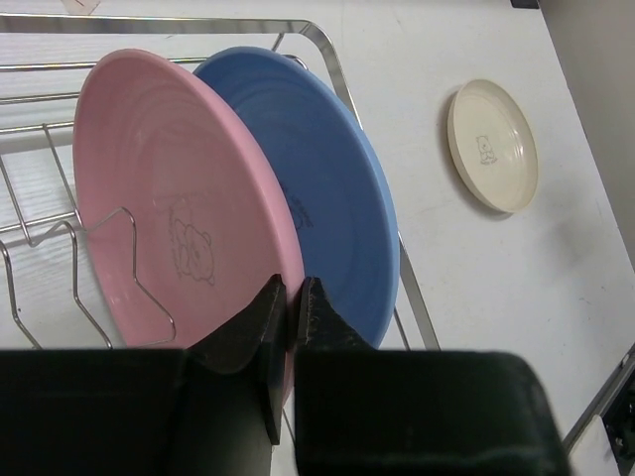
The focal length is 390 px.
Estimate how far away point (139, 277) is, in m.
0.249
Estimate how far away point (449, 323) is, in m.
0.469
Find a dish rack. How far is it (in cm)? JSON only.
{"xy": [327, 50], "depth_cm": 29.3}
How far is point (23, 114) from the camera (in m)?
0.275
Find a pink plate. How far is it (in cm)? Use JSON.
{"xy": [149, 198], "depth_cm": 21.3}
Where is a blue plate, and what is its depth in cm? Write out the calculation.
Location: (327, 169)
Endpoints: (250, 48), (392, 309)
Size in pixels = √((392 − 250)² + (309 − 48)²) = 297 px
Real size ≈ 14.4 cm
Depth = focal length × real size ÷ size in pixels = 390 × 14.4 ÷ 297 = 18.9 cm
